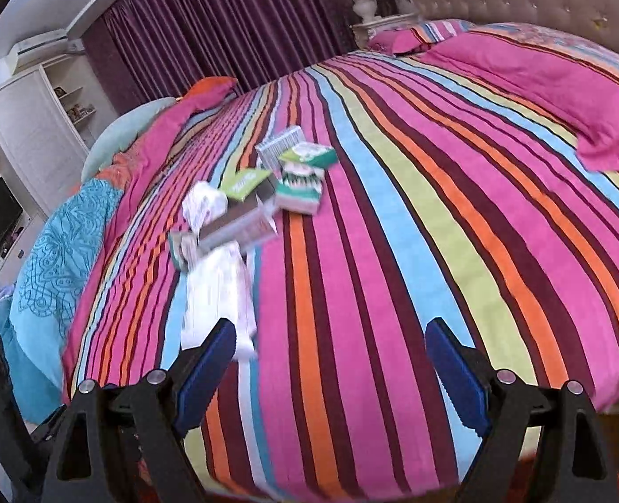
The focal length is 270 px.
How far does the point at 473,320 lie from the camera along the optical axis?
6.45 inches

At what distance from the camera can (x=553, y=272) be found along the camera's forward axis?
0.15 m

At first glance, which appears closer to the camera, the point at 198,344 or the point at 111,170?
the point at 198,344

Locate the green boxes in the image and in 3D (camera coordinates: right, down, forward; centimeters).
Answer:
(303, 180), at (-0.8, -8.5, 31.7)

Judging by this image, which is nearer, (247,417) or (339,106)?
(247,417)

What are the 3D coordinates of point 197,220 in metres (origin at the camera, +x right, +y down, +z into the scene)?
(-0.148, -0.040, 0.335)

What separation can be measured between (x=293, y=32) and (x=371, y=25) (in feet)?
3.89

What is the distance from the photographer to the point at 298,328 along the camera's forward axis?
22.3 centimetres

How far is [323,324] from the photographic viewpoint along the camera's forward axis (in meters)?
0.22

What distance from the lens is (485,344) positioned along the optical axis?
0.15m

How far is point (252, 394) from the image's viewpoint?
19.8 centimetres

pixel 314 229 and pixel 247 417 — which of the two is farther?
pixel 314 229

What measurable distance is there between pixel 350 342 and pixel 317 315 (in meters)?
0.04

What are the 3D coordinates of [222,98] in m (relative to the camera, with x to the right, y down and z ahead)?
(-0.445, -0.754, 1.145)

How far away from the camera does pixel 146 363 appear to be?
0.878ft

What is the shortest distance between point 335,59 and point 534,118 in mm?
1177

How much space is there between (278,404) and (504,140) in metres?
0.39

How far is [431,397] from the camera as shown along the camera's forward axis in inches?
5.78

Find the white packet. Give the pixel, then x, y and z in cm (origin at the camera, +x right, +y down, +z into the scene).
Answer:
[218, 291], at (-8.1, 3.5, 23.3)
